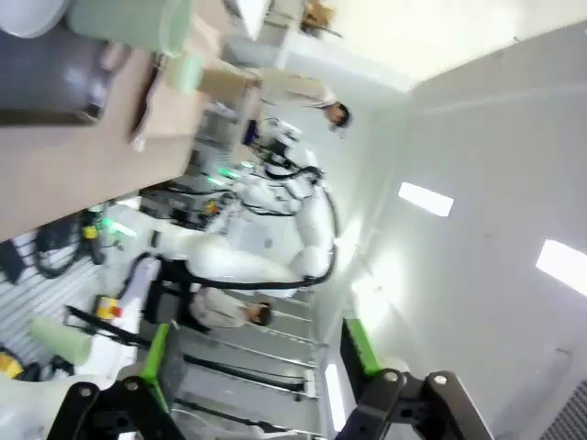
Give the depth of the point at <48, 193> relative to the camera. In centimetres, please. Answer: Its depth is about 42.8cm.
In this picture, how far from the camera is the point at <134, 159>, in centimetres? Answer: It's about 72.1cm away.
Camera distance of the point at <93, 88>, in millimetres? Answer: 448mm.
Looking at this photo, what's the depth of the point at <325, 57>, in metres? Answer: Its depth is about 4.474m.
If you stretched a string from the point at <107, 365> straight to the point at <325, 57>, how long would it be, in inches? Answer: Just about 186.6in.
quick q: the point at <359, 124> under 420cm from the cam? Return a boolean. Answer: False
